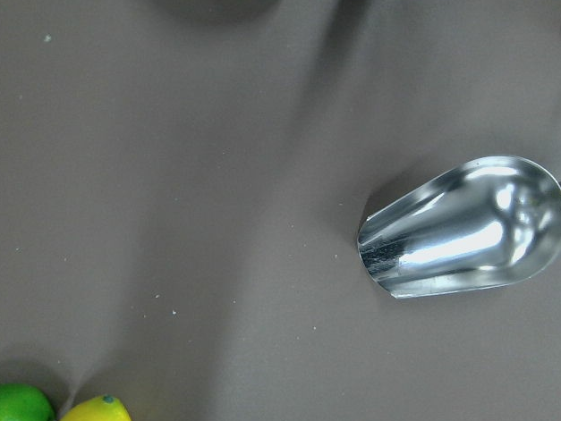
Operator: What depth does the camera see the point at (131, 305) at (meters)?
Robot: 0.348 meters
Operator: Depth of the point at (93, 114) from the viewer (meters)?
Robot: 0.340 meters
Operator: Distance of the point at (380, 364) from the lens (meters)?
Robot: 0.349 meters
